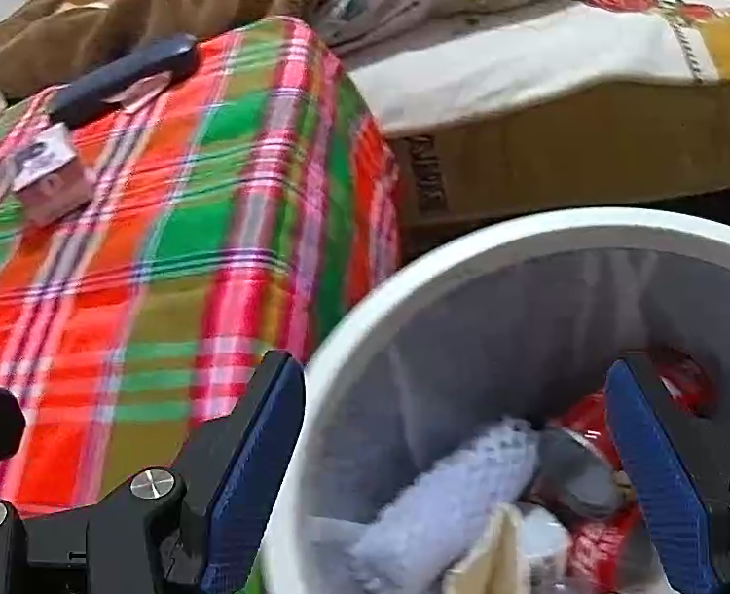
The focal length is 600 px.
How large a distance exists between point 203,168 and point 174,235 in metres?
0.062

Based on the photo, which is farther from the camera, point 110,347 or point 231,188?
point 231,188

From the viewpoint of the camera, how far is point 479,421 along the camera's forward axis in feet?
0.954

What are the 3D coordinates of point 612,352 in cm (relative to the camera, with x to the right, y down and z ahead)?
(12.3, 3.1, 28.3)

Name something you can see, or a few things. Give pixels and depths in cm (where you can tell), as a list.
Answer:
- white foam net (453, 496)
- cream wrapper (473, 581): 19.9 cm
- red can (580, 435): 23.3 cm
- plaid-covered table (150, 272): 30.3 cm

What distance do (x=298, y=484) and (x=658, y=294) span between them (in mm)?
176

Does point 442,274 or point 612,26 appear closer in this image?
point 442,274

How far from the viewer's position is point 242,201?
32.3cm

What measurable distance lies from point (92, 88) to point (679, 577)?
50.3 centimetres

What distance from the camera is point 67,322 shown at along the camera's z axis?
0.974 ft

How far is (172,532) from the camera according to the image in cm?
7.8

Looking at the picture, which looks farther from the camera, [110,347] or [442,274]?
[110,347]

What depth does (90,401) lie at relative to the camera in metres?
0.259

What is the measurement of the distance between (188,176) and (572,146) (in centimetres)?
39.1

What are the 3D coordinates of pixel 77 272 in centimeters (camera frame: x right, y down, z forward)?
(-16.9, -1.0, 32.3)

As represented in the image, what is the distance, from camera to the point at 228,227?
31.1cm

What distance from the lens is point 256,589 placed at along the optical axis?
0.191 m

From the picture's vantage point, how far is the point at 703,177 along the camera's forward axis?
572 millimetres
